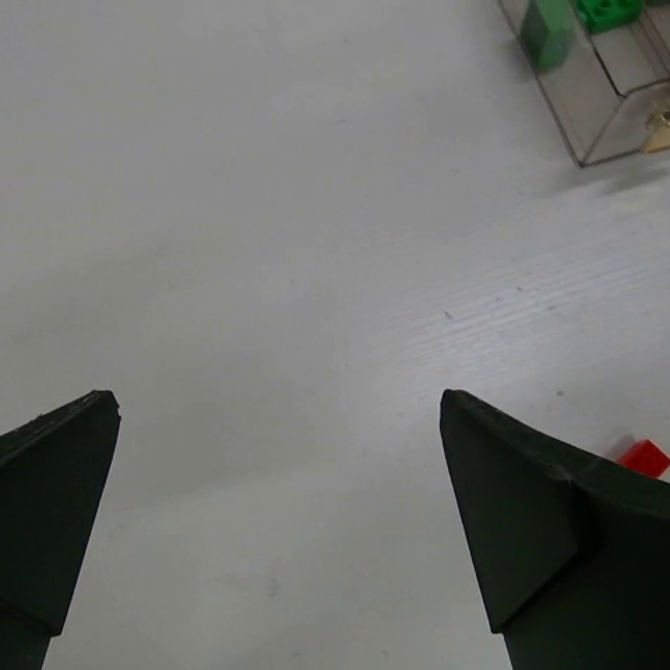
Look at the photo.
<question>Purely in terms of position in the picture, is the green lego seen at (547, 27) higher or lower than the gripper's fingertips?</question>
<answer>In the picture, the green lego seen at (547, 27) appears higher than the gripper's fingertips.</answer>
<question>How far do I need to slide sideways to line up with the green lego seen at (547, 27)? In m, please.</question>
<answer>Something like 0.157 m right.</answer>
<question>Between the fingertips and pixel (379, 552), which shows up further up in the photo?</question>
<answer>The fingertips are further up in the photo.</answer>
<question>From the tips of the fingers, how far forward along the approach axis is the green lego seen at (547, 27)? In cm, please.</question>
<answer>That'd be 26.6 cm.</answer>
